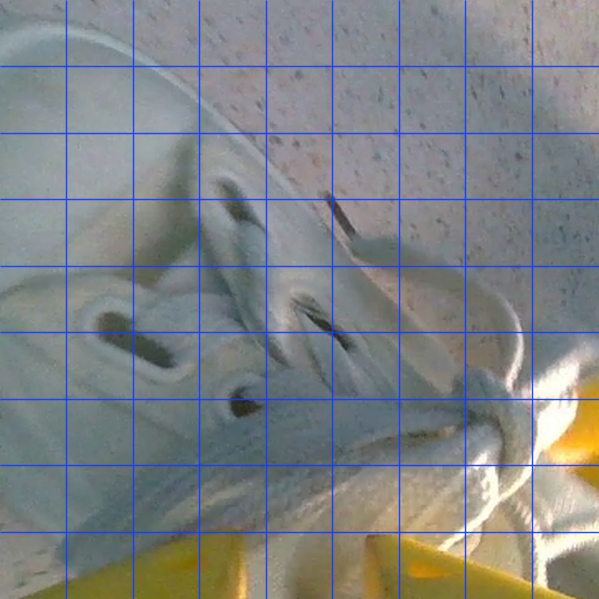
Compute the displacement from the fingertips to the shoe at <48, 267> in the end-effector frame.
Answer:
5.1 centimetres left, 2.7 centimetres up, 5.0 centimetres forward
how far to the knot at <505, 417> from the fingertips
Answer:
3.9 centimetres
